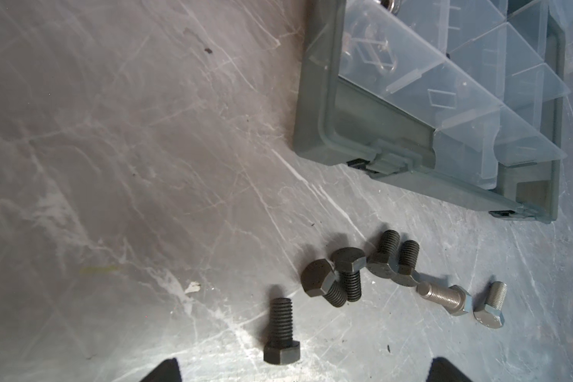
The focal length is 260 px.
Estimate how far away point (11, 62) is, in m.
0.110
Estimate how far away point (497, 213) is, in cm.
26.9
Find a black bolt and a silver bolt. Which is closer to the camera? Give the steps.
Black bolt: pixel (349, 258), depth ≈ 17.8 cm
Silver bolt: pixel (488, 314), depth ≈ 27.2 cm
Comparison: 17.8 < 27.2
Answer: black bolt
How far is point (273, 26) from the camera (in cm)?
16.9
